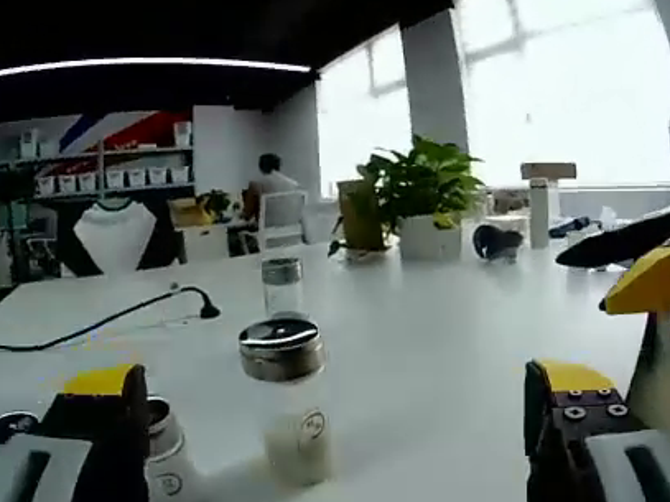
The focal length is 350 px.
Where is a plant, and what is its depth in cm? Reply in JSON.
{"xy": [420, 181], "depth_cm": 95.9}
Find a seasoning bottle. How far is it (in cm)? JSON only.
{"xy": [282, 349], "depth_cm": 18.8}
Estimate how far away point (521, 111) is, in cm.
222.7
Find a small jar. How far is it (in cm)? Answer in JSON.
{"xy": [282, 272], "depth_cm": 42.8}
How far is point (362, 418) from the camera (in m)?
0.282
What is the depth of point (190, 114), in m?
4.867
